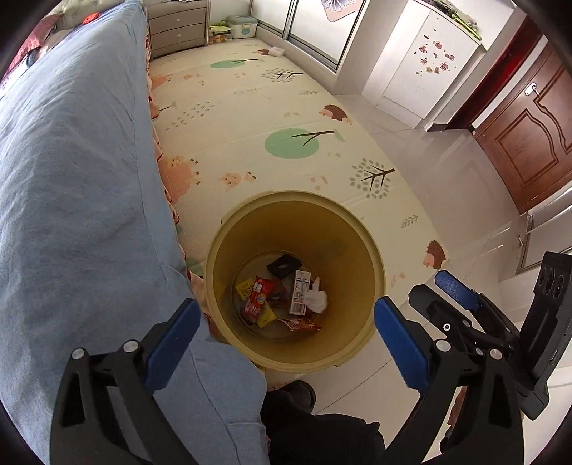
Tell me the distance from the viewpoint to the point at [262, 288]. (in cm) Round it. 51 centimeters
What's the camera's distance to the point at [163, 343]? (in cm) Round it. 7 centimeters
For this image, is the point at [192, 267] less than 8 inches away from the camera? no
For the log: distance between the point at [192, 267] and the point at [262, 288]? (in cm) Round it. 20 centimeters
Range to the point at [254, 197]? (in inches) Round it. 14 inches
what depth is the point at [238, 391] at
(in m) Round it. 0.17 meters
